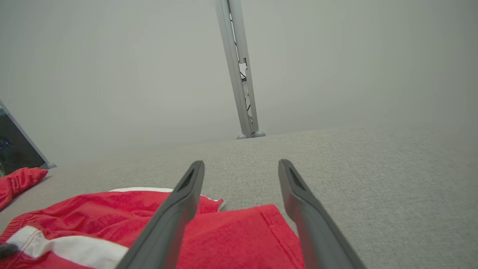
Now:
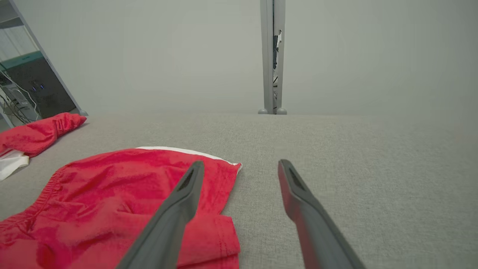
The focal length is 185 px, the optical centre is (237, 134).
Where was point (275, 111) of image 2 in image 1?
[253, 135]
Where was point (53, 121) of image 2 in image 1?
[8, 179]
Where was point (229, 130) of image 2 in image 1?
[206, 161]
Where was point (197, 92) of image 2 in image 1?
[173, 127]
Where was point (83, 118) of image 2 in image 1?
[44, 171]
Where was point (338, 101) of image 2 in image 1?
[314, 116]
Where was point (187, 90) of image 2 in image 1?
[162, 126]
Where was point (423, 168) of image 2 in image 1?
[414, 168]
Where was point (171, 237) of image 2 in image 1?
on the gripper
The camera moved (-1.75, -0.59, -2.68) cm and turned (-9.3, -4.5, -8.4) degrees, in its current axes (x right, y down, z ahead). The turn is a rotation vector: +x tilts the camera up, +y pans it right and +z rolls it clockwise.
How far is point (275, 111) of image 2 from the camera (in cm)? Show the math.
Same point in image 1: (253, 135)
Lens distortion: small
Corrected for the turn = (253, 135) rotated by (9.3, 4.5, 8.4) degrees = (270, 108)
Disparity in x = 270 - 275 = -5 px, too small to triangulate
Depth ≈ 72.9 cm
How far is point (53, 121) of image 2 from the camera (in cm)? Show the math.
Same point in image 1: (8, 179)
Lens distortion: too large to triangulate
Depth ≈ 44.4 cm
